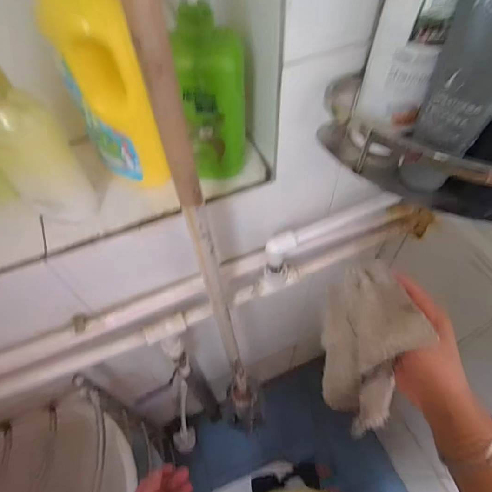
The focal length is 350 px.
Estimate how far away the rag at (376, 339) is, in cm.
37.6
